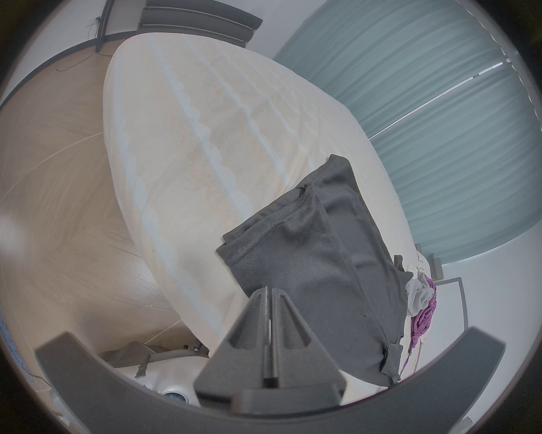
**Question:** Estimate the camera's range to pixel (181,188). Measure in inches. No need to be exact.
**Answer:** About 4 in.

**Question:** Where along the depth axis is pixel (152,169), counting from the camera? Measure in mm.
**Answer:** It's about 98 mm away.

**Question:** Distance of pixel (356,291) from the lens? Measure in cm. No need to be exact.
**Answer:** Roughly 17 cm from the viewpoint.

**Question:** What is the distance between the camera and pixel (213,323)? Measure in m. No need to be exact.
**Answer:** About 0.10 m from the camera.

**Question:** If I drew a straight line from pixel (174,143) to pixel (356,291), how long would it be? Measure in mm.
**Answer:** About 275 mm.

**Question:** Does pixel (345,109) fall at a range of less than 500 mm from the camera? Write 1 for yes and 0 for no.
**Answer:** 0

